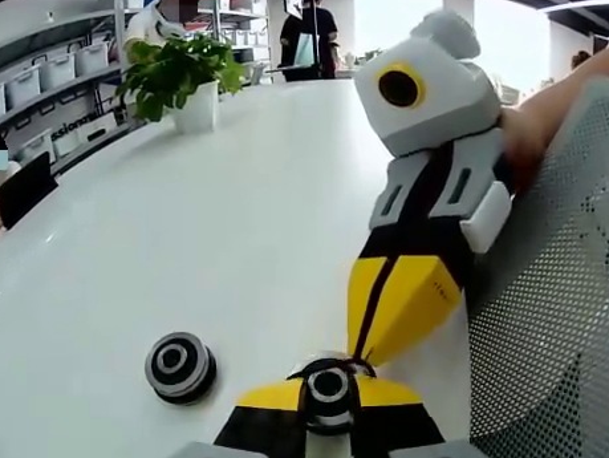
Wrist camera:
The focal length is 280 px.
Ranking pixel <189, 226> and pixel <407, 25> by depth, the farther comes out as pixel <407, 25>.
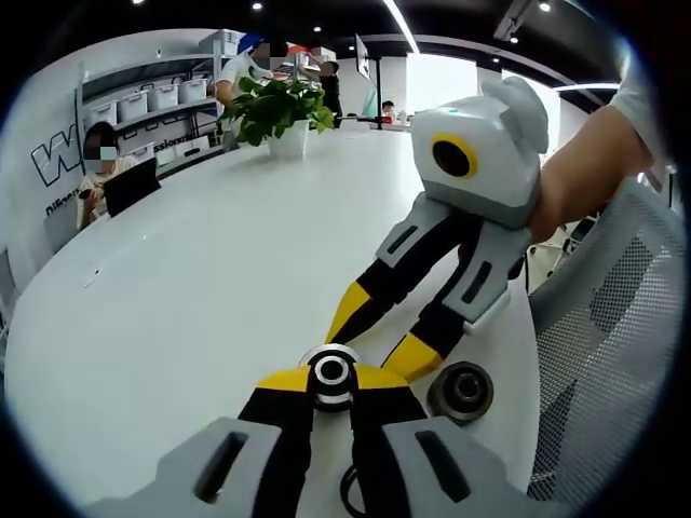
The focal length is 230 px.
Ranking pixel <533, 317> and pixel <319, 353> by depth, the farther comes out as pixel <533, 317>.
